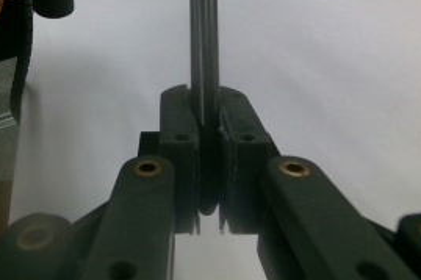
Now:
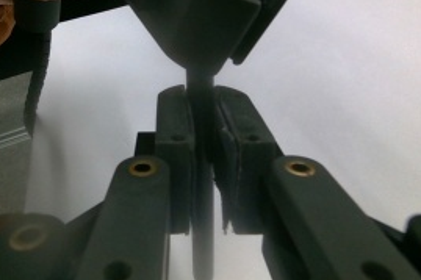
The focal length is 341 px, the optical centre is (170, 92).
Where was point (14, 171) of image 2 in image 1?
[1, 155]
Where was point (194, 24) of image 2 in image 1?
moved
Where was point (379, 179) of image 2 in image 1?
[347, 125]
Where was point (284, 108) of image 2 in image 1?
[263, 69]
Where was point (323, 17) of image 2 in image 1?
out of view
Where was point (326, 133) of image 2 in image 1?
[301, 89]
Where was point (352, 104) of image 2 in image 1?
[326, 64]
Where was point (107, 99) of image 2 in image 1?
[96, 64]
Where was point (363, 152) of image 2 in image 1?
[334, 104]
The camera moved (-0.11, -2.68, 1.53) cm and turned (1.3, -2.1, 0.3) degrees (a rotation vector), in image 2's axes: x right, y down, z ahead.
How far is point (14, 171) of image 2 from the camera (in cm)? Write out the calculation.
In image 1: (1, 155)
Lens distortion: small
With the camera's turn undone = (1, 155) rotated by (-1.3, 2.1, -0.3) degrees = (16, 163)
Disparity in y = 163 - 171 = -8 px, too small to triangulate
Depth by eye ≈ 118.9 cm
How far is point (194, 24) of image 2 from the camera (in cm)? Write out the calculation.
In image 1: it moved, so can't triangulate
Depth by eye ≈ 7.5 cm
